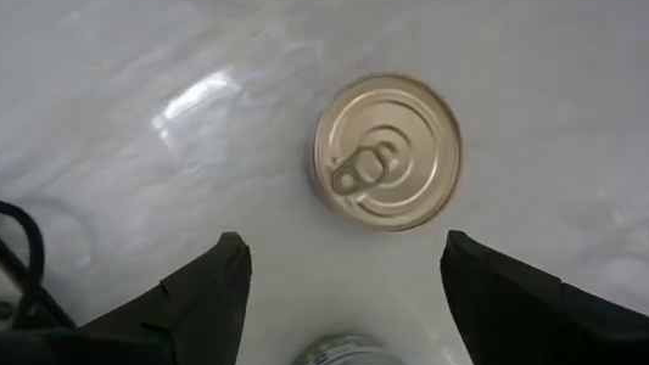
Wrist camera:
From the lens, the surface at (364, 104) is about 22.1 centimeters away.
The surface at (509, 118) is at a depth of 29.2 centimeters.
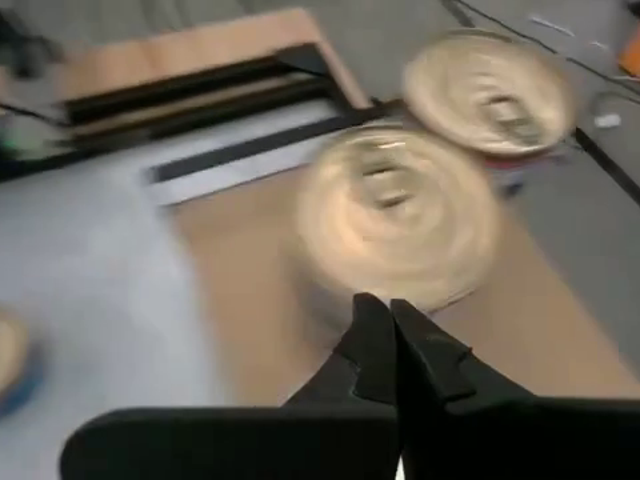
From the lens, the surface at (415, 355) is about 7.5 centimeters away.
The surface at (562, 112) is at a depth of 20.3 centimeters.
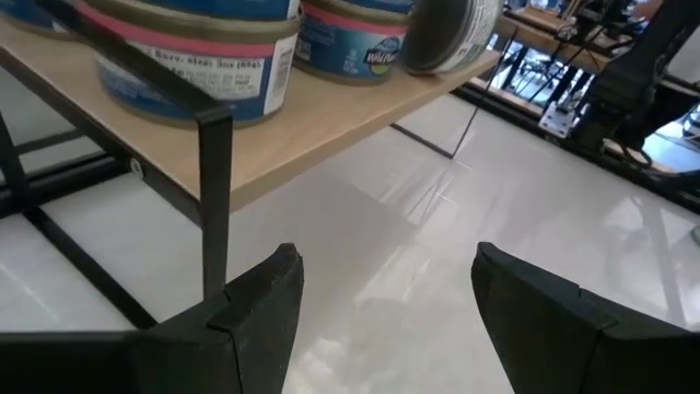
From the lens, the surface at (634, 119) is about 57.5 centimeters away.
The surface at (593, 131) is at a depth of 61.9 centimeters.
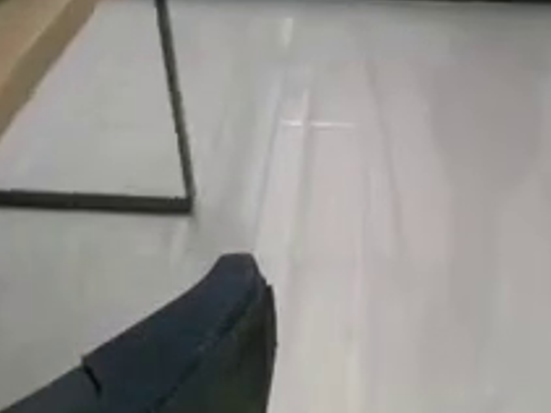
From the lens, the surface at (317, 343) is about 35.6 centimeters away.
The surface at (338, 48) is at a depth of 55.4 centimeters.
